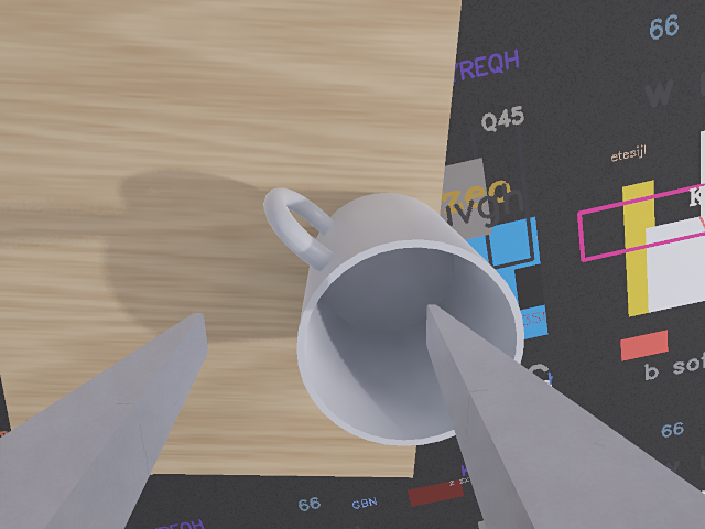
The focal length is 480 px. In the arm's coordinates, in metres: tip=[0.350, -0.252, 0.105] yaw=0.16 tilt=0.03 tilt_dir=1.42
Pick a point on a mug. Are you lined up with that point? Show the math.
Mug: pixel (386, 310)
Spot straight below the gripper: (319, 294)
Offset right in the picture ≈ 0.036 m
Offset up in the picture ≈ -0.053 m
Picture right, in the arm's axes = (cos(yaw), sin(yaw)) = (cos(0.16), sin(0.16)) = (0.987, 0.159)
Picture up, in the arm's axes = (-sin(yaw), cos(yaw)) = (-0.159, 0.987)
Move = offset right × picture right + offset up × picture up = 0.036 × (0.987, 0.159) + (-0.053) × (-0.159, 0.987) = (0.044, -0.047) m
New position = tip + move = (0.350, -0.252) + (0.044, -0.047) = (0.394, -0.299) m
Length of the move = √(0.044² + (-0.047)²) = 0.064 m
Lined up (within 0.02 m)? 0.064 ≥ 0.02, so no
